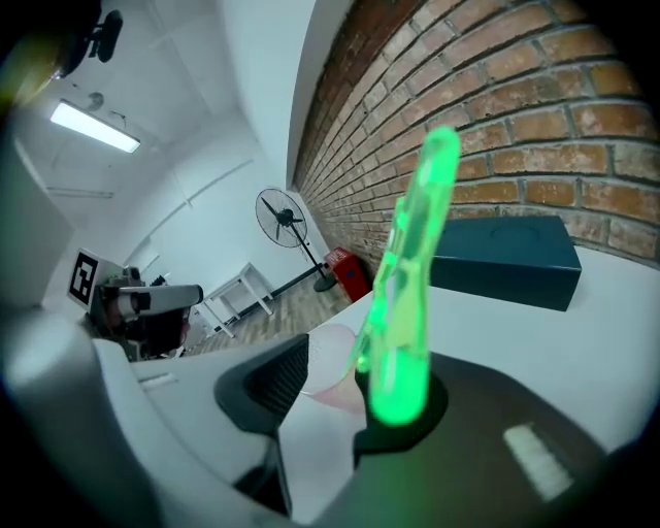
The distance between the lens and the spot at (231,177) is 1.94 meters.
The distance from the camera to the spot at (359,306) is 0.32 meters.
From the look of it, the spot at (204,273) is 2.14 meters from the camera.
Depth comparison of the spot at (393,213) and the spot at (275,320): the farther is the spot at (275,320).
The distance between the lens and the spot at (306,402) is 0.18 meters.
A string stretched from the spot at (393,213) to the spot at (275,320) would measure 1.96 meters.
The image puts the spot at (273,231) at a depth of 1.97 meters.
